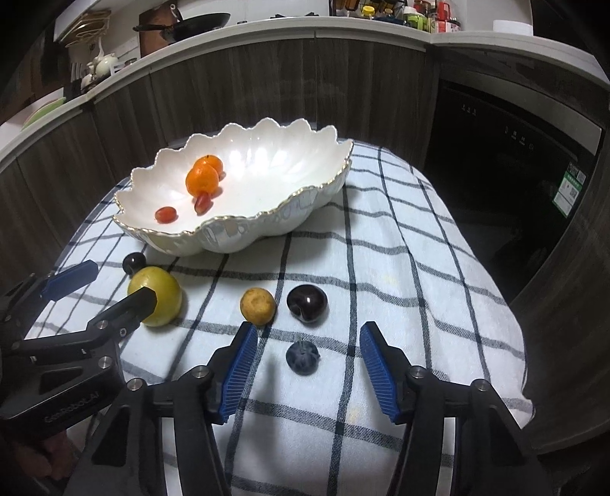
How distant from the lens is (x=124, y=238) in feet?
0.800

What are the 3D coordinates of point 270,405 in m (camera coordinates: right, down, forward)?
(-0.023, 0.088, 0.125)

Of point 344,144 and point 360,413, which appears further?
point 344,144

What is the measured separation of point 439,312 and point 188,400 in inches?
6.72

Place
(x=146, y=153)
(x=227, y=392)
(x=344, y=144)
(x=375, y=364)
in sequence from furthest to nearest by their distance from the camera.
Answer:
(x=146, y=153), (x=344, y=144), (x=375, y=364), (x=227, y=392)

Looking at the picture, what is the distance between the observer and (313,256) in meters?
0.210

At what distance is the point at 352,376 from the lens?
0.135 metres

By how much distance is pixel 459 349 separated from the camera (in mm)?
134

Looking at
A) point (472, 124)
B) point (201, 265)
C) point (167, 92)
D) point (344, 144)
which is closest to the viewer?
point (201, 265)

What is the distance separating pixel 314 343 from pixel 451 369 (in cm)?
9.8

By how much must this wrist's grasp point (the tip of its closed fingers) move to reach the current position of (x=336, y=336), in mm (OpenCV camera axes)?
(18, 14, 27)

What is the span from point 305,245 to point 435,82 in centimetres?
76.3

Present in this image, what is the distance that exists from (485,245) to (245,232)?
56.7cm

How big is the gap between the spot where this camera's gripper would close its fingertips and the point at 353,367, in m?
0.043

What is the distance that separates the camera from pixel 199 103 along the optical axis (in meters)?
0.610

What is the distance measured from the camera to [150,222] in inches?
9.00

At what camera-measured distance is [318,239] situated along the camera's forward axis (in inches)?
8.81

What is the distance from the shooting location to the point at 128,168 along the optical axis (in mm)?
761

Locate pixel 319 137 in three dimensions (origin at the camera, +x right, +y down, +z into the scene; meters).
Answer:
(0.015, -0.171, 0.287)

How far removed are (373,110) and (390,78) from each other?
13.8cm

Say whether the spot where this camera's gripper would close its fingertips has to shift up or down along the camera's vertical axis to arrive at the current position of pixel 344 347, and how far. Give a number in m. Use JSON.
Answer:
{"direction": "down", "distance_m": 0.020}

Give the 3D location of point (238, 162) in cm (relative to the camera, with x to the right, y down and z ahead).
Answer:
(-11.0, -15.9, 33.5)

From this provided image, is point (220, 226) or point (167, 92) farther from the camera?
point (167, 92)

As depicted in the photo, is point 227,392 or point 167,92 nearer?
point 227,392

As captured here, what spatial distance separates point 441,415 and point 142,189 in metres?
0.348

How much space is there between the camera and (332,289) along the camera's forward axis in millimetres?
184

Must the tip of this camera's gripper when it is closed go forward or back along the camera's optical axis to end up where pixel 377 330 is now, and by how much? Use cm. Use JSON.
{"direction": "back", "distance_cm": 2.2}
